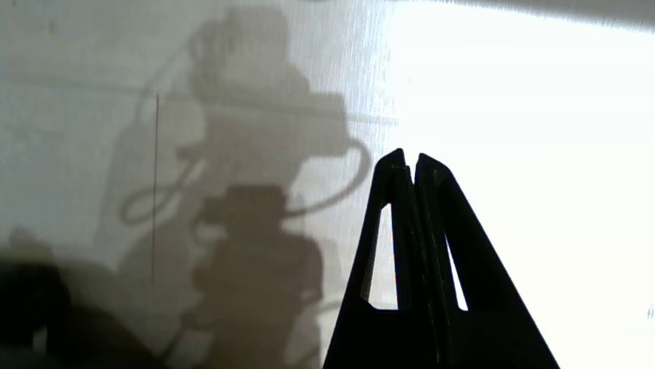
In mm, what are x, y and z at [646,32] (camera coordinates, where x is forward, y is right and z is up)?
(412, 307, 147)

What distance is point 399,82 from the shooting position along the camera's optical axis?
0.440m

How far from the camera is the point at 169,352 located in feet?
1.686

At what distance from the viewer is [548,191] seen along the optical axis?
450 mm

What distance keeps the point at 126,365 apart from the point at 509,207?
434 millimetres

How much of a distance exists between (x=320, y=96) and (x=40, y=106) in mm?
269

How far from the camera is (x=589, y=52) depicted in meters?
0.420

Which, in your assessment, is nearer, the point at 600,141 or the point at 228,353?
the point at 600,141

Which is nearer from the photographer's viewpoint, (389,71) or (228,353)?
(389,71)

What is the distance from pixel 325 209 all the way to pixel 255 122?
0.110 meters

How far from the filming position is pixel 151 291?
1.644 feet

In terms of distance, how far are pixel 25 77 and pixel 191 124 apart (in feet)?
0.523

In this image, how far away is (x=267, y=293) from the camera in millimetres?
493

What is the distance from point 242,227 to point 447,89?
0.247m

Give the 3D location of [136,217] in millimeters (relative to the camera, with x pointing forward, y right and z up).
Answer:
(485, -191, -33)

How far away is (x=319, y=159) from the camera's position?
1.513 ft

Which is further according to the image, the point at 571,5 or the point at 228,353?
the point at 228,353

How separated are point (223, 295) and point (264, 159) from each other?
0.499ft

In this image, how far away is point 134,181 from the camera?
18.83 inches

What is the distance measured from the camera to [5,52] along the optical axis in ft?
1.511

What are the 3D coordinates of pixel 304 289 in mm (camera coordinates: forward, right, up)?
(490, -23, -110)
